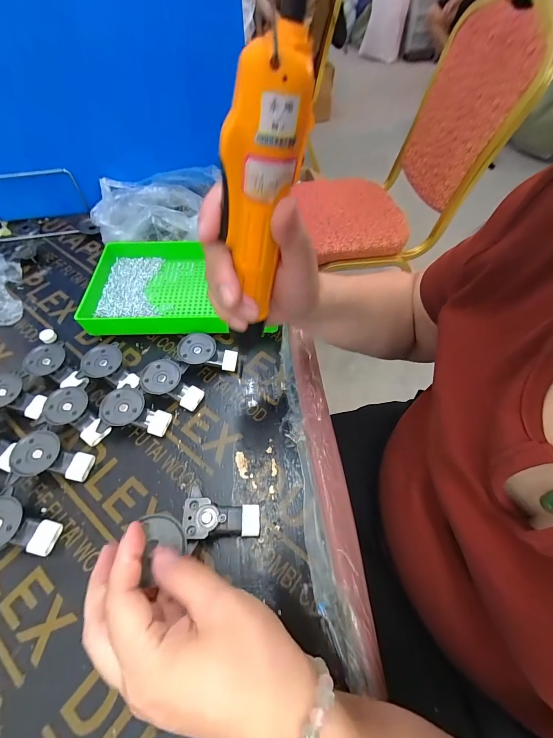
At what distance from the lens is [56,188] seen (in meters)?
0.536

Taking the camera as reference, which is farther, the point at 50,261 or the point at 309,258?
the point at 50,261

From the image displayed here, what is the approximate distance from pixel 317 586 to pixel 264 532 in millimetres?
61

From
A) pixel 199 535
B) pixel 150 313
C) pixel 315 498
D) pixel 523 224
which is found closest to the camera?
pixel 523 224

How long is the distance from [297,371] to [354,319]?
91 millimetres

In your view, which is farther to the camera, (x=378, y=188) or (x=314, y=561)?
(x=378, y=188)

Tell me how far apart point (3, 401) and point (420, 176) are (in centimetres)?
120.8

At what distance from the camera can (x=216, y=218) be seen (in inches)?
7.95

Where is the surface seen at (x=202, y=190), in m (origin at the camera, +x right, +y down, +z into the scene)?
(-0.121, -0.291, 0.532)

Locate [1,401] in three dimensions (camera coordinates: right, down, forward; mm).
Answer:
(-289, 34, 341)

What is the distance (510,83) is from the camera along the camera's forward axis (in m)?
0.745

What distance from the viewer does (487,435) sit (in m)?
0.202

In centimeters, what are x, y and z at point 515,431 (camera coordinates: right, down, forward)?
(14.3, 3.7, 19.4)

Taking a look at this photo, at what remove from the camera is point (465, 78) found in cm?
86.7

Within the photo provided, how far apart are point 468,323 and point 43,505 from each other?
0.409 meters

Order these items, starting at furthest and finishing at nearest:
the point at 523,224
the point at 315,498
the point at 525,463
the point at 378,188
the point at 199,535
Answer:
the point at 378,188 → the point at 315,498 → the point at 199,535 → the point at 523,224 → the point at 525,463

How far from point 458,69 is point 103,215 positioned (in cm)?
105.2

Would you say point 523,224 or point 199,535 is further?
point 199,535

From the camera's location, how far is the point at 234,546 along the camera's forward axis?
288 mm

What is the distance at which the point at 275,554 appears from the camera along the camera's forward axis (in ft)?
0.932

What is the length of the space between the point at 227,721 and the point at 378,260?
40.37 inches

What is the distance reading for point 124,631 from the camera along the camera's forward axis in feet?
0.549

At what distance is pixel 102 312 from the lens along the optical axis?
42.0 centimetres
